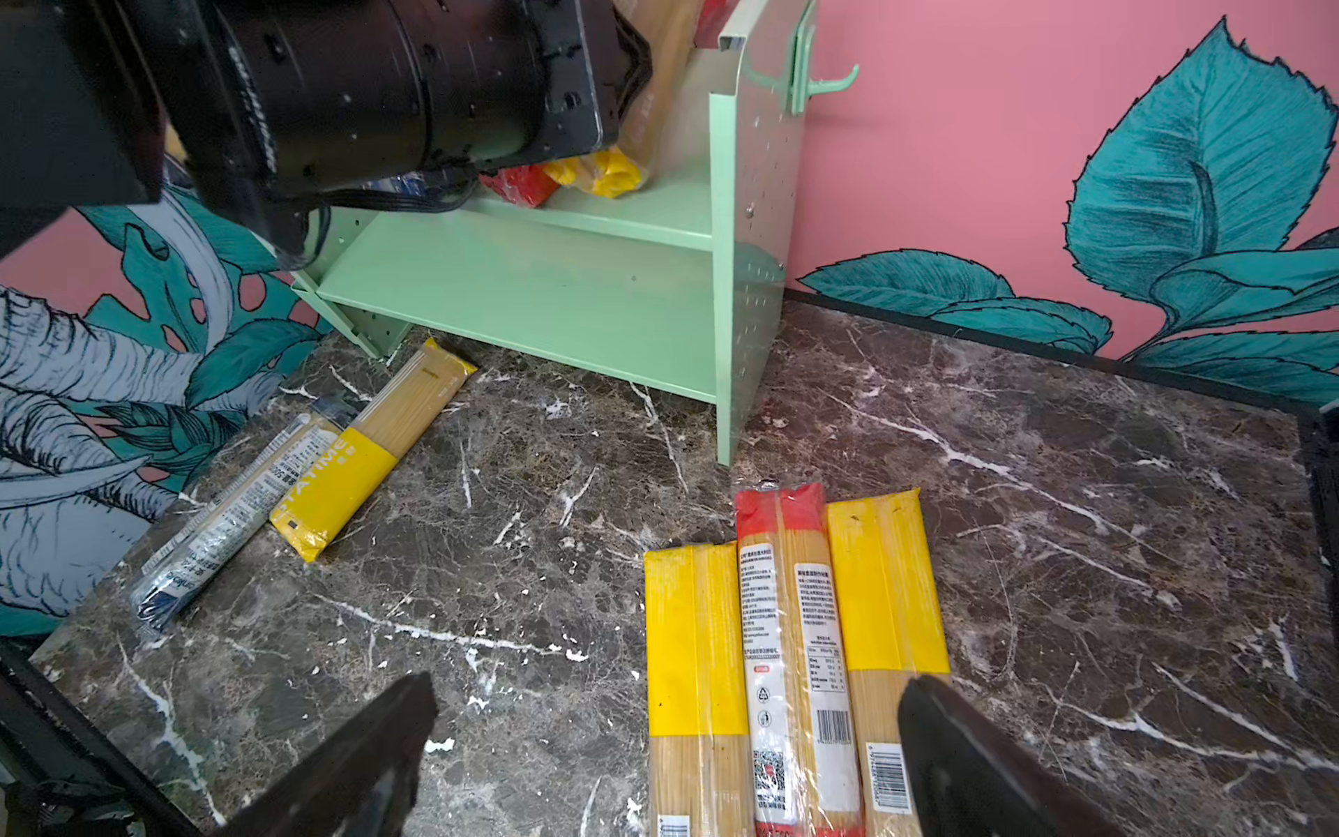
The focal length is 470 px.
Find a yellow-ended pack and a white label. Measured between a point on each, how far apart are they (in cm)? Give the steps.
Yellow-ended pack: pixel (346, 475), depth ≈ 52.4 cm
White label: pixel (890, 792), depth ≈ 32.8 cm
Difference in the image plane ≈ 54.7 cm
Depth difference = 52.4 - 32.8 = 19.6 cm
Total distance = √(difference in the image plane² + depth difference²) = √(54.7² + 19.6²) = 58.1 cm
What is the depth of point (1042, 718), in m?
0.363
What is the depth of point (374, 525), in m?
0.523
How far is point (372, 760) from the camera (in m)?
0.077
